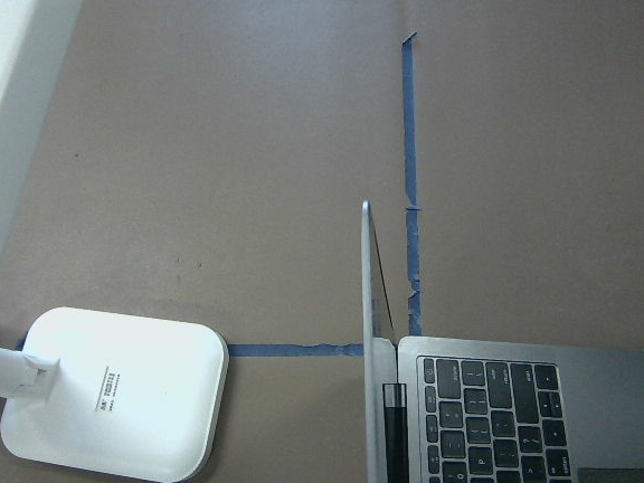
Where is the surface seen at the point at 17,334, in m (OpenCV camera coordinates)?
(-0.265, 0.081, 0.457)

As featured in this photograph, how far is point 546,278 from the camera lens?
16.60 inches

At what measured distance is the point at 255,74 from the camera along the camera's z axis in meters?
0.530

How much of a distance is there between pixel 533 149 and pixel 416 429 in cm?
26.7

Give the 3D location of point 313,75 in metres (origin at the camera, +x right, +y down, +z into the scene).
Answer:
(-0.008, -0.165, 0.521)

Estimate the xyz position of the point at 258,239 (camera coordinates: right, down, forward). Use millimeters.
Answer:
(-56, -1, 463)

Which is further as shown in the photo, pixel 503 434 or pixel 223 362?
pixel 223 362

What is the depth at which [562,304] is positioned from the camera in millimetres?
413

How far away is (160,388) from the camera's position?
408mm

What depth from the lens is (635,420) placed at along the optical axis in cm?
37.5

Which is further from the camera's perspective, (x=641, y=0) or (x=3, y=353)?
(x=641, y=0)

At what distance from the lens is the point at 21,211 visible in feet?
1.648

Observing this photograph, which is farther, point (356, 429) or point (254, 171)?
point (254, 171)

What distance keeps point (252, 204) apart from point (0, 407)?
0.883 feet

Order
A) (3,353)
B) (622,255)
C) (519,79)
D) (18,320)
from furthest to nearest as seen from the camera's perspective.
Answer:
(519,79) → (18,320) → (622,255) → (3,353)

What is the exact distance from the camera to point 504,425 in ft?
1.245

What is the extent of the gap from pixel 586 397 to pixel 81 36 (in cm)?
60.3

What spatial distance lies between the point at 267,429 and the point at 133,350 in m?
0.125

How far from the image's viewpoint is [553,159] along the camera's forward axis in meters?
0.459

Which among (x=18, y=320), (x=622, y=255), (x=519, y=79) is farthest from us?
(x=519, y=79)

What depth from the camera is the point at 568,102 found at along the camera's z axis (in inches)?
18.85

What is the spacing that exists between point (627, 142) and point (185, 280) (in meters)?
0.410

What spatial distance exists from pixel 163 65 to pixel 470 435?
457mm
